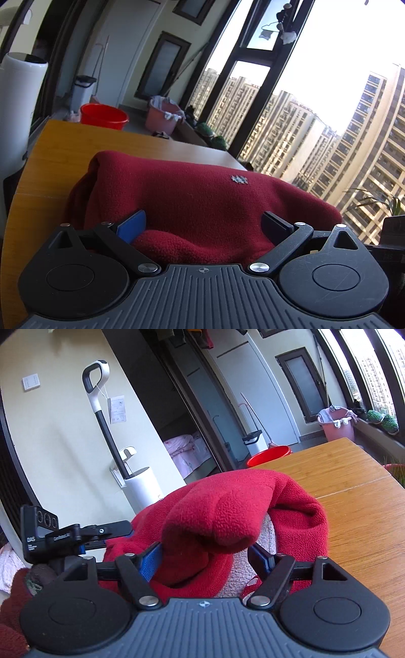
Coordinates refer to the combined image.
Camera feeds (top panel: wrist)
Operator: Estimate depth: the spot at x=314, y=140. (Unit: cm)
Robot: 108.8 centimeters.
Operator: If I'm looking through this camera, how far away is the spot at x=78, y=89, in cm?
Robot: 147.4 centimeters.
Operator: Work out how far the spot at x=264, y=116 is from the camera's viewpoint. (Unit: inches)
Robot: 56.7 inches.
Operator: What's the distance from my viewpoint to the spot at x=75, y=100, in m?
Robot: 1.522 meters.
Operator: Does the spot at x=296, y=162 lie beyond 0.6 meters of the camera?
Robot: Yes.
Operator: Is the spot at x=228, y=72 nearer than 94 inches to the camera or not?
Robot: Yes.
